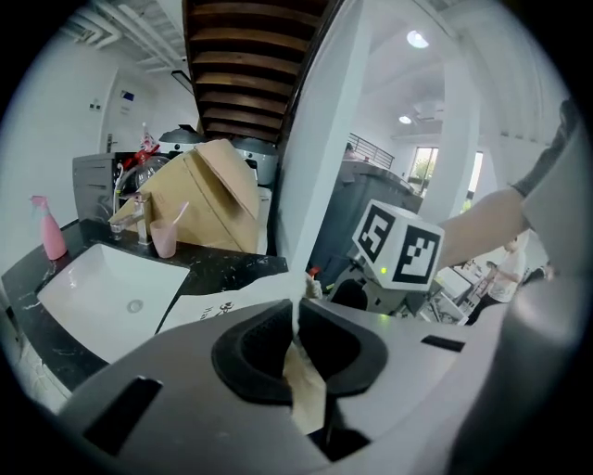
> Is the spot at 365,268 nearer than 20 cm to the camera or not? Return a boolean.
True
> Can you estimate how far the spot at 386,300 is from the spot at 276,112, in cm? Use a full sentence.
The spot at 276,112 and the spot at 386,300 sit about 213.6 cm from each other.
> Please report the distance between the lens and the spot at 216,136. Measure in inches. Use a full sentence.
The spot at 216,136 appears at a camera distance of 74.7 in.
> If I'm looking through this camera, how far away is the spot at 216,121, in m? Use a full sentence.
From the viewpoint of this photo, the spot at 216,121 is 1.684 m away.
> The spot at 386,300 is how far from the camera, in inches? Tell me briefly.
The depth of the spot at 386,300 is 4.7 in.
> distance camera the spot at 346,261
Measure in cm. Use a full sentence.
From the viewpoint of this photo, the spot at 346,261 is 87.0 cm away.
